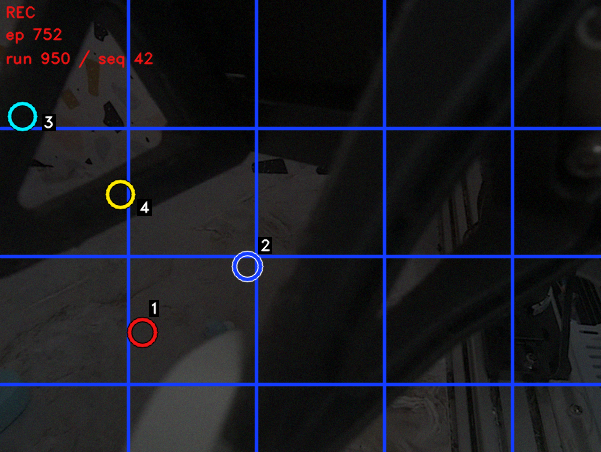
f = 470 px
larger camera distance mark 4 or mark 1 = Mark 1.
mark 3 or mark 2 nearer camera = Mark 3.
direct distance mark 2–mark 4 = 41 centimetres.
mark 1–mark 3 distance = 39 centimetres.
